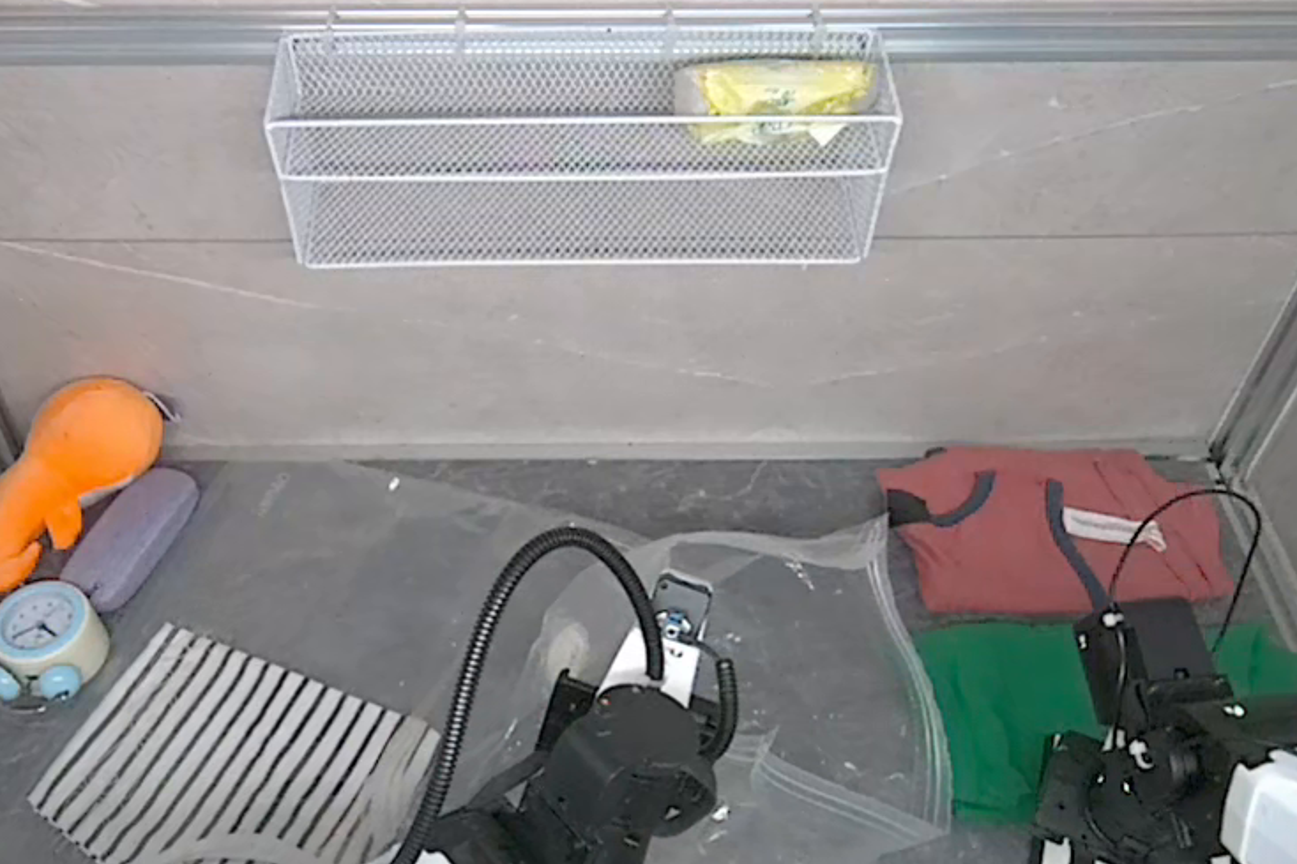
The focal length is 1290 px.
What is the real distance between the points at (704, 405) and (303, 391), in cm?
38.0
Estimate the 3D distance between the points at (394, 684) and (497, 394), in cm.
31.0
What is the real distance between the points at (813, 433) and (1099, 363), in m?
0.268
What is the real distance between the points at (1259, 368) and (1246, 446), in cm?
8.7
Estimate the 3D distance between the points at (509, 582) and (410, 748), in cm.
43.4
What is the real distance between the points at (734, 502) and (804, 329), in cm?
16.9
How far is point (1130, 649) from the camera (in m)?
0.708
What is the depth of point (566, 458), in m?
1.236
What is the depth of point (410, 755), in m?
1.011
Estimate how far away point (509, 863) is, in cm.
62.7
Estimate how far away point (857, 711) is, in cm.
104.2
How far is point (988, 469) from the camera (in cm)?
119.2
